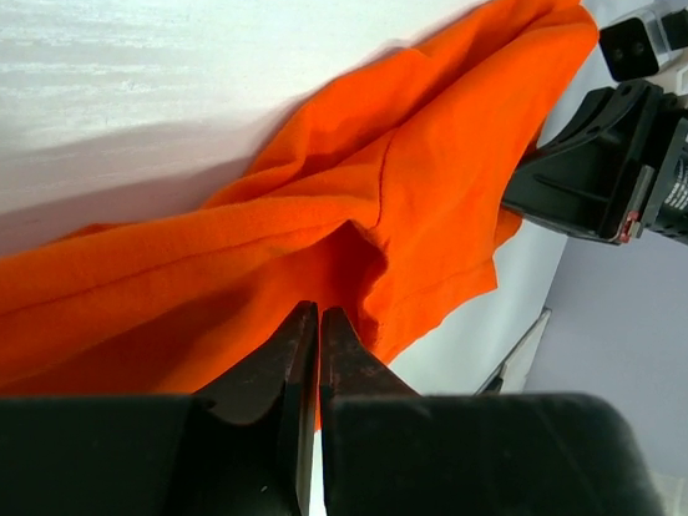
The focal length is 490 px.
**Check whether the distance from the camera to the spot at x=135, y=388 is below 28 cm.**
Yes

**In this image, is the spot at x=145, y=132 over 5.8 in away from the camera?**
No

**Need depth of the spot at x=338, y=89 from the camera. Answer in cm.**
16.2 cm

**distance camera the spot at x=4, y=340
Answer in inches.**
3.6 in

